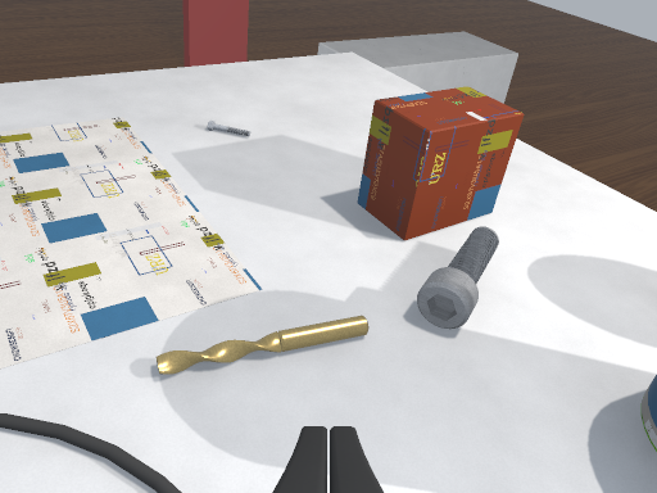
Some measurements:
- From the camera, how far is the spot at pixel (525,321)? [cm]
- 27.7 cm
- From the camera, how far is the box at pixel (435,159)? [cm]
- 29.8 cm
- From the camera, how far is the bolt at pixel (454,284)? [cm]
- 25.3 cm
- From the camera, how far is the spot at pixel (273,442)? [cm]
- 20.5 cm
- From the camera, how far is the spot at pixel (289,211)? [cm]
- 33.3 cm
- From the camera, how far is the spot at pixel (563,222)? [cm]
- 36.0 cm
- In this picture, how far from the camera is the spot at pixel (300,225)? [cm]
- 32.3 cm
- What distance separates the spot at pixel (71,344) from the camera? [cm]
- 23.1 cm
